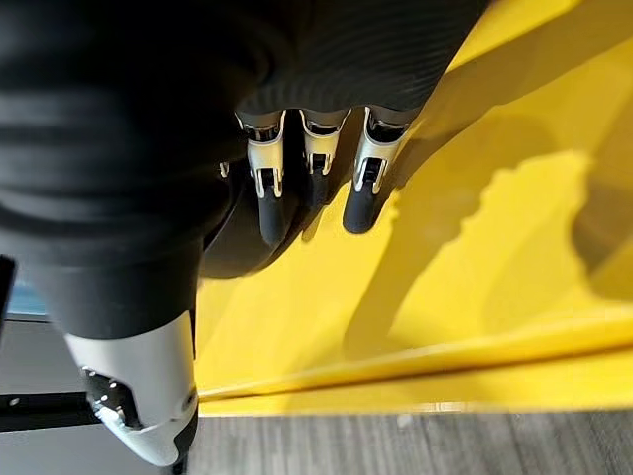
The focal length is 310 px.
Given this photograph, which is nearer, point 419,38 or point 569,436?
point 419,38

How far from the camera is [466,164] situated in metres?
0.125

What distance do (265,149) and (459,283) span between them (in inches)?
3.57

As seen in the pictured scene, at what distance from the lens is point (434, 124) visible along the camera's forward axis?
142 millimetres

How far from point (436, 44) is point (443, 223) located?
6.7 centimetres

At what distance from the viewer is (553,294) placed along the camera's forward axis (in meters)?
0.091

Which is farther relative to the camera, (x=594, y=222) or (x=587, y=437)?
(x=587, y=437)

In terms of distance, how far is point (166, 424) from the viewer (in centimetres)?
7.3

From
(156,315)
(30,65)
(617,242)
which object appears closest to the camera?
(30,65)

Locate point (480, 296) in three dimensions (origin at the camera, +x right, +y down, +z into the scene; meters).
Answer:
(0.054, 0.020, 0.106)

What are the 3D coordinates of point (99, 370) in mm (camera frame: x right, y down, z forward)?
(-45, 27, 62)

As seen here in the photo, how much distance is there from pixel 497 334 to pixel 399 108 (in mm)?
75

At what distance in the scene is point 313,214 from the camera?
0.622 ft

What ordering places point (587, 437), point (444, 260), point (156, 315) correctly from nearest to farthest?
1. point (156, 315)
2. point (444, 260)
3. point (587, 437)

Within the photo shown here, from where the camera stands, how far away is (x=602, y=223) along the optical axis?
0.088 meters

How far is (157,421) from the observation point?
0.235ft

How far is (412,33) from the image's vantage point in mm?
69

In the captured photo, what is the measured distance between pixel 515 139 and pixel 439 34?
61 mm

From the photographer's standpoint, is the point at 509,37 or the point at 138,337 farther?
the point at 509,37

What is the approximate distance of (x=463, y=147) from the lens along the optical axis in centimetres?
12.8

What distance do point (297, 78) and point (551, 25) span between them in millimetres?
103

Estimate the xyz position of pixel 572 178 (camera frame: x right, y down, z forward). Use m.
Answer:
(0.075, -0.017, 0.097)
